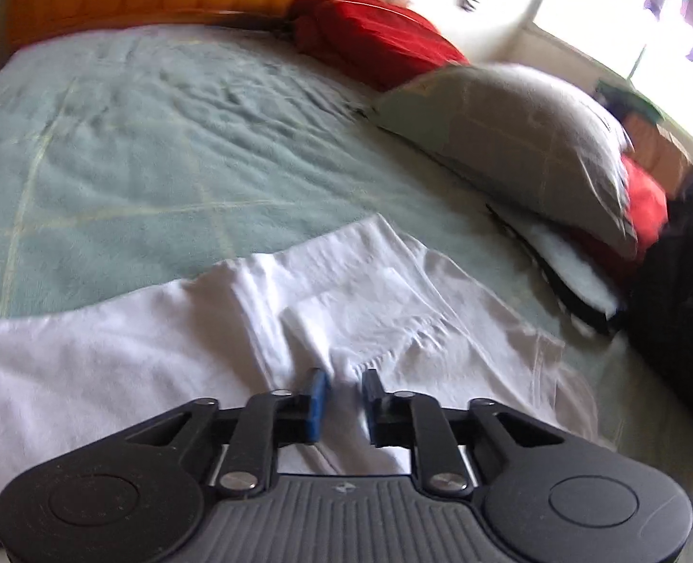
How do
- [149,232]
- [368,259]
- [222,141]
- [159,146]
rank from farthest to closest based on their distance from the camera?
[222,141], [159,146], [368,259], [149,232]

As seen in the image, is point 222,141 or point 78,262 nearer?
point 78,262

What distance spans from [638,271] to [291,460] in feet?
1.49

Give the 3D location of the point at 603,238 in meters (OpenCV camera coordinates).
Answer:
(0.328, -0.058, 0.365)

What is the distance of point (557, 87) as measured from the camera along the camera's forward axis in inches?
20.41

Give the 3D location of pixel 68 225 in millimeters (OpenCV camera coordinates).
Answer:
(-188, -40, 185)

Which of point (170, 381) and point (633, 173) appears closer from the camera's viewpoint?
point (170, 381)

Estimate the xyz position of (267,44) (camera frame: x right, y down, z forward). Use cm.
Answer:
(-20.5, -62.1, 76.4)

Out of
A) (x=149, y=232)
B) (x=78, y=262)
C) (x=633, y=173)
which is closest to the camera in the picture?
(x=78, y=262)

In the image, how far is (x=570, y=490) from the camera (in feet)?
0.16

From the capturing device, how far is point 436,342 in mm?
204

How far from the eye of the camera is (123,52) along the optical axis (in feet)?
1.54

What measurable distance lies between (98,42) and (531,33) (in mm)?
2416

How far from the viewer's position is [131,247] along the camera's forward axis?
19.4 centimetres

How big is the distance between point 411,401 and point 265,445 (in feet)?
0.14

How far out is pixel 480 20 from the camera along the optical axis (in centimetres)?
158.5

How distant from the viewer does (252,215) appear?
0.26 m

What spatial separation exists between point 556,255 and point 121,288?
1.459 feet

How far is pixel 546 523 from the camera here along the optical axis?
4.1cm

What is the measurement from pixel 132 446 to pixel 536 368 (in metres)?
0.26

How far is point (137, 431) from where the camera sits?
6.7cm

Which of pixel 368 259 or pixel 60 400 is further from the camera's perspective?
pixel 368 259

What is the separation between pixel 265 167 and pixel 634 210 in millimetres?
572
